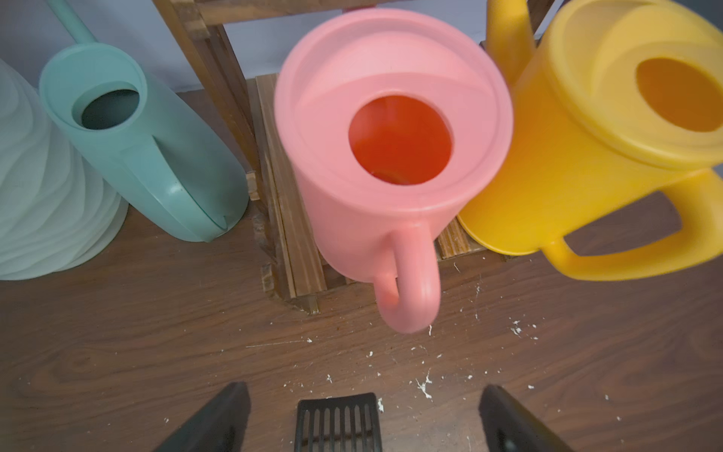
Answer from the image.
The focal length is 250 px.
From the camera's viewpoint, does the white ribbed plant pot at pixel (64, 211) sit closer or farther than the pink can at pixel (392, 104)?
Answer:
farther
In this photo, which way must the pink can at pixel (392, 104) travel vertically to reach the white ribbed plant pot at pixel (64, 211): up or down?
Answer:
down
If the gripper heads right from where it is now, is it moving toward the white ribbed plant pot at pixel (64, 211)?
Answer:
no
Taking the white ribbed plant pot at pixel (64, 211) as the fixed target, in which direction, right or left, must the pink can at pixel (392, 104) travel within the frame?
Answer:
left
